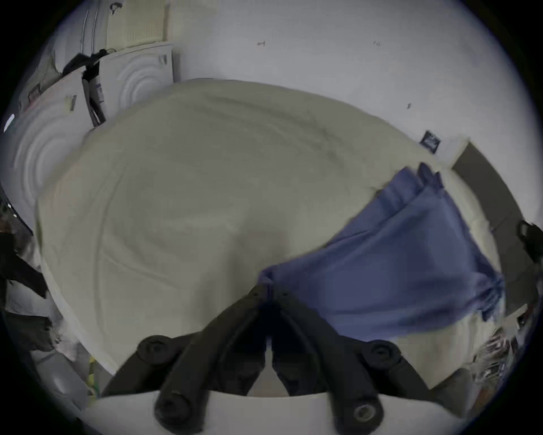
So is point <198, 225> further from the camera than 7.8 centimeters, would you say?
yes
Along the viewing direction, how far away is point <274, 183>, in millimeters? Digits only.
192
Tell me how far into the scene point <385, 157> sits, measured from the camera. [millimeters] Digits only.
306
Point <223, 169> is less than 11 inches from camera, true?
yes
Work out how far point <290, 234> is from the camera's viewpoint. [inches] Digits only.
6.2
